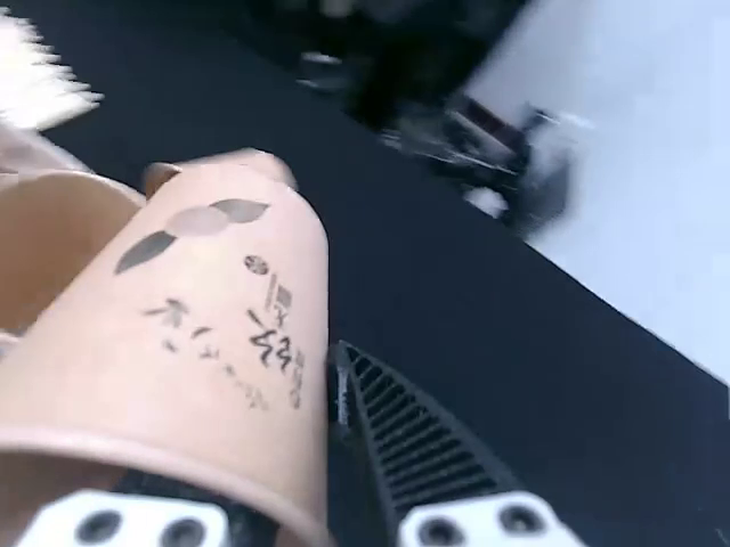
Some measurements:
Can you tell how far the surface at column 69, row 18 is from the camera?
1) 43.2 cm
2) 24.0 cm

1

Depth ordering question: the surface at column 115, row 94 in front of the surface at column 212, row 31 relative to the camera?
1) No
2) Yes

2

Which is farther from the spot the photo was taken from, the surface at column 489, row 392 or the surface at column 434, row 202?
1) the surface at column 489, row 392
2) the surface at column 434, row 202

2

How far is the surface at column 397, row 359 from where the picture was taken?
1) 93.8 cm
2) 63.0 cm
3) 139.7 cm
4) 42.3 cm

4

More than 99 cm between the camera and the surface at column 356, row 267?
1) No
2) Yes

1

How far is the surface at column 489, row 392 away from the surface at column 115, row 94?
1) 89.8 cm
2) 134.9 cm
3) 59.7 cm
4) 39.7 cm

4

